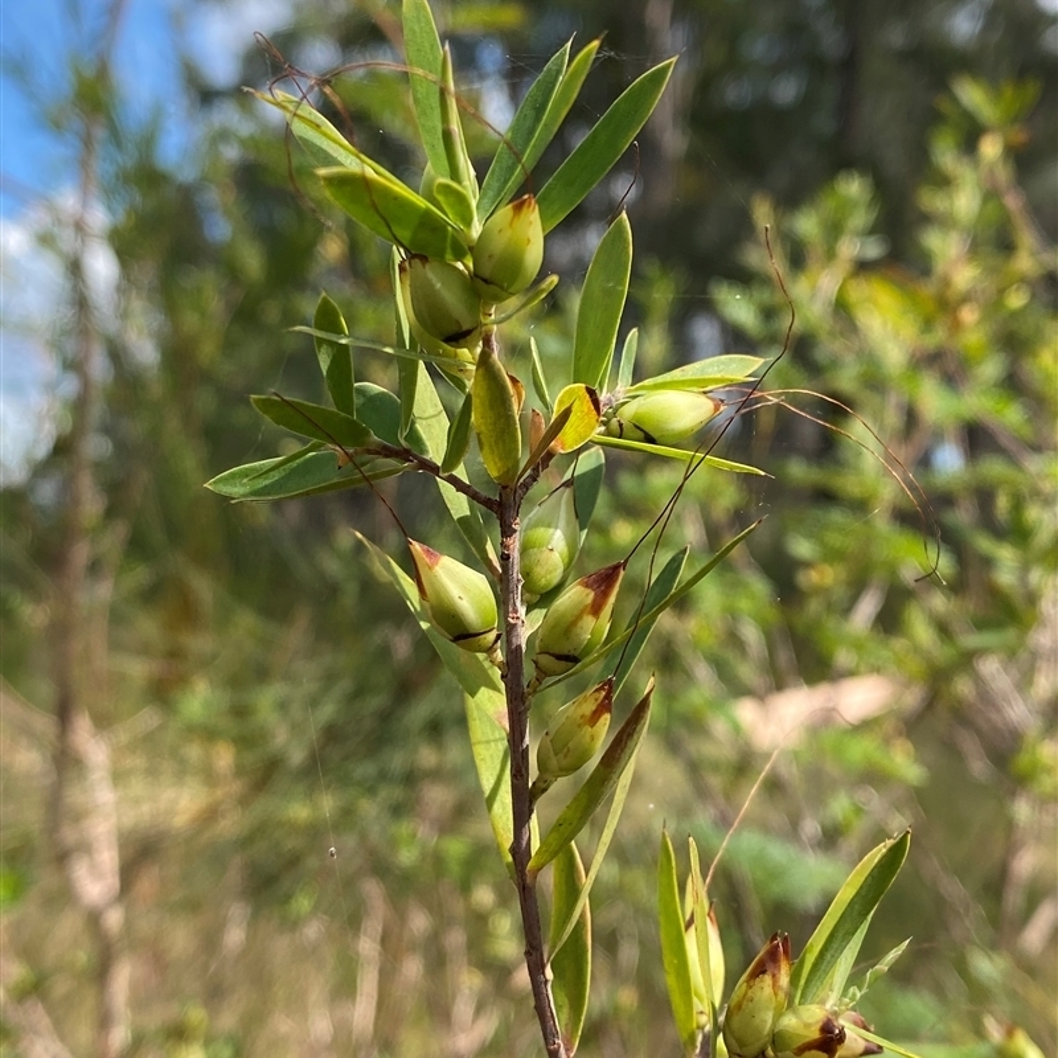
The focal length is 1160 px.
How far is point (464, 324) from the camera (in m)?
0.13
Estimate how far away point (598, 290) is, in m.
0.14
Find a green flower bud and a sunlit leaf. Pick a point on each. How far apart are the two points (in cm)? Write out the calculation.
Green flower bud: at (577, 622), depth ~ 13.9 cm
Sunlit leaf: at (595, 784), depth ~ 13.9 cm
Gap in the image plane ~ 2.0 cm
Depth gap = 13.9 - 13.9 = 0.0 cm
Distance = sqrt(gap in the image plane**2 + depth gap**2) = sqrt(2.0**2 + 0.0**2) = 2.0 cm
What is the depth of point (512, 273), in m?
0.13
